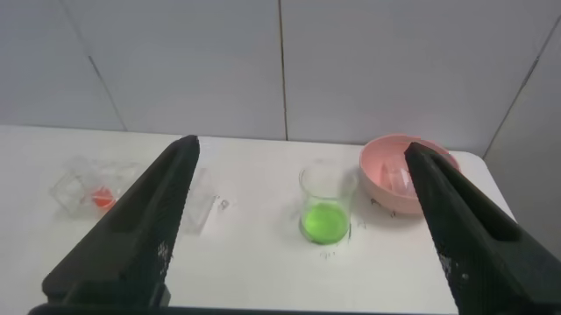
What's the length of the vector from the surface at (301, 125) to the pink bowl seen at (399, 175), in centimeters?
21.5 centimeters
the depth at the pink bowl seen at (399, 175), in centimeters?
50.5 centimeters
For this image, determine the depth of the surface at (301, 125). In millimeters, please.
596 millimeters
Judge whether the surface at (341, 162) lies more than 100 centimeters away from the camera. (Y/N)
N
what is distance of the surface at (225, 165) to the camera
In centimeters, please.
57.8 centimeters
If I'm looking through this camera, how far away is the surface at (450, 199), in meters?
0.089 meters
